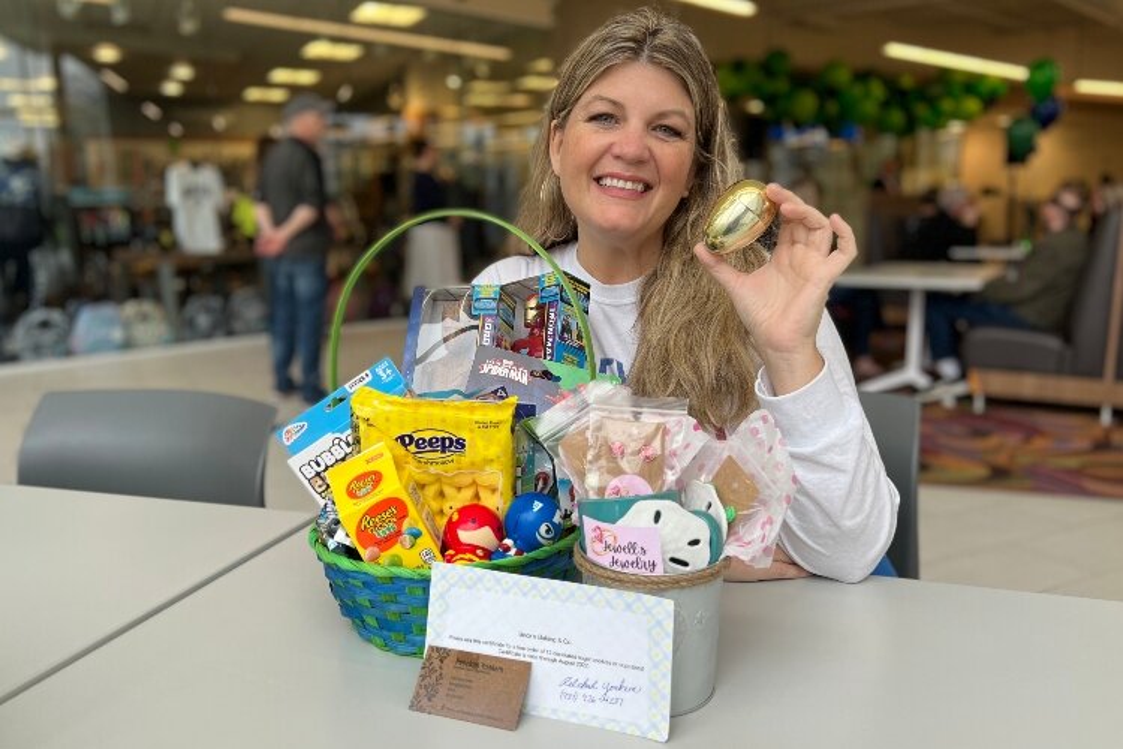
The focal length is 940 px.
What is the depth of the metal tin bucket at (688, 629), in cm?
82.6
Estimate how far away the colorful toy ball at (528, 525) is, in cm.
91.0
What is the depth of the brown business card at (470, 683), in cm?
85.1
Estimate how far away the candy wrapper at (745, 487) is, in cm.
84.2
